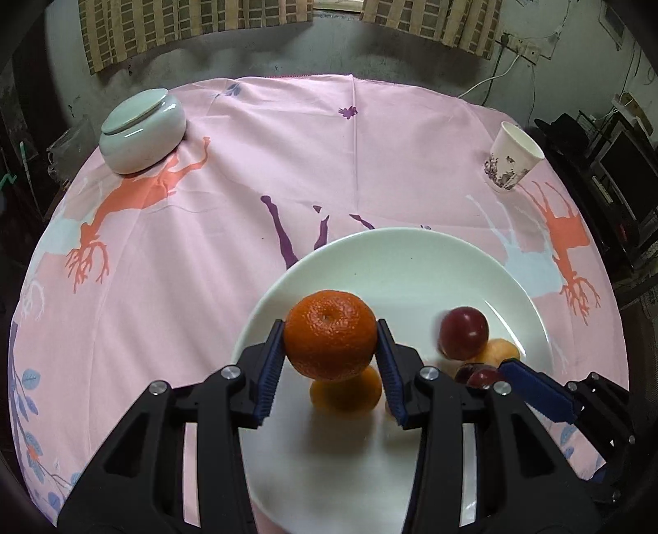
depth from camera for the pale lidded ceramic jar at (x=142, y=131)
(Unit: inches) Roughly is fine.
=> About 9in from the camera.
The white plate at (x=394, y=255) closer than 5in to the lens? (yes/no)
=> no
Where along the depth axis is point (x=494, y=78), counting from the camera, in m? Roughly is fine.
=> Around 0.65m.
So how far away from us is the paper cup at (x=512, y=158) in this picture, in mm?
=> Maybe 232mm.
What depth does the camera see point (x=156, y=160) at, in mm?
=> About 261mm from the camera.
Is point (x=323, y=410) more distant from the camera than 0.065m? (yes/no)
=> yes
